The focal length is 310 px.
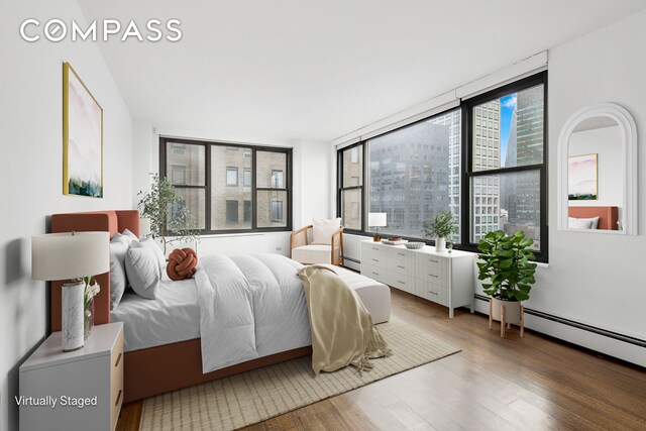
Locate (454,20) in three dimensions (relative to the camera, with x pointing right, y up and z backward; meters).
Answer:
(1.03, 1.52, -2.45)

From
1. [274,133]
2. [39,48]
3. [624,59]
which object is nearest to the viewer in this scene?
[39,48]

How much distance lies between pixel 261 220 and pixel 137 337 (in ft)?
15.0

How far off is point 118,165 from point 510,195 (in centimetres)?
464

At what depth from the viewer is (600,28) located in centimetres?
257

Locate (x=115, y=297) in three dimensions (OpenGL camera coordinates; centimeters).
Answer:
(-133, -53, -202)

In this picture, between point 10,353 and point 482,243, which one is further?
point 482,243

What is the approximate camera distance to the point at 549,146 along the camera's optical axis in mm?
2938

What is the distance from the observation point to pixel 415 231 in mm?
4766

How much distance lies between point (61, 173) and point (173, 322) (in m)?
1.19

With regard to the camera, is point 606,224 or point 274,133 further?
point 274,133

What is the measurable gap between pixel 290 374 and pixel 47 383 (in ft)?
4.56

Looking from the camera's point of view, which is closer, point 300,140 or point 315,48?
point 315,48

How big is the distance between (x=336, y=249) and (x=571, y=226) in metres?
3.66

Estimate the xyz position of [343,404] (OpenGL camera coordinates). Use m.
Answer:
(0.13, -1.18, -1.95)

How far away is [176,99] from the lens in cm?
415

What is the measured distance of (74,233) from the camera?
4.95 ft

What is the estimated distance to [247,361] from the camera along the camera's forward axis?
228cm

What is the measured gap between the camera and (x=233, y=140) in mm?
6066

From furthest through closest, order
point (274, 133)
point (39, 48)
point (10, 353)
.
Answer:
point (274, 133)
point (39, 48)
point (10, 353)

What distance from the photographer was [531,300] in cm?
306

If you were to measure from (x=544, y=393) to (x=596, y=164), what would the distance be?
6.22 ft

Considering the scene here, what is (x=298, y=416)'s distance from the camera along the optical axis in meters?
1.85
